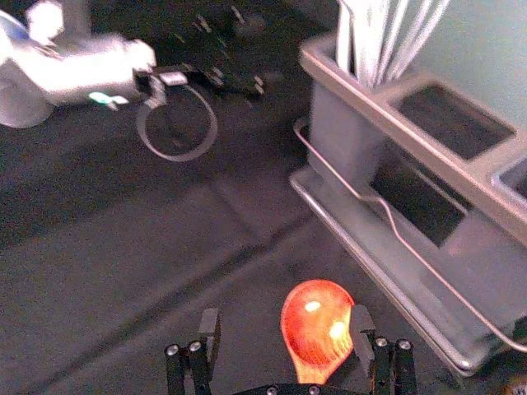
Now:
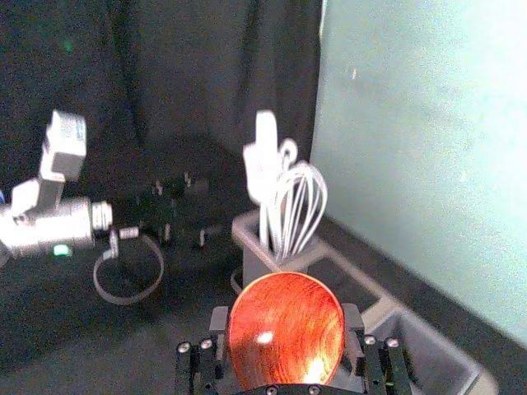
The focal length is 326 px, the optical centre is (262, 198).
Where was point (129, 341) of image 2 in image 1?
[184, 200]
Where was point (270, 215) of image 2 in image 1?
[356, 24]
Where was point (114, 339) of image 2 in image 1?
[169, 197]
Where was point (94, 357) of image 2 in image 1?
[151, 213]
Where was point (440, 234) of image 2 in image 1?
out of view
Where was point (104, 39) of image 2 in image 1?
out of view
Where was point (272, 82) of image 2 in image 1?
out of view
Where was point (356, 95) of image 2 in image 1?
out of view
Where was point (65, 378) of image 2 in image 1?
[126, 231]
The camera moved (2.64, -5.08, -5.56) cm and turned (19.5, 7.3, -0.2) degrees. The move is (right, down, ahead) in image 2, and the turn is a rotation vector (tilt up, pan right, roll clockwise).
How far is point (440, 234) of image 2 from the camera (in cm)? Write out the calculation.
In image 1: out of view, so can't triangulate
Estimated depth ≈ 77.6 cm
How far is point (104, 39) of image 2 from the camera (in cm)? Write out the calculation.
In image 1: out of view, so can't triangulate
Estimated depth ≈ 63.3 cm
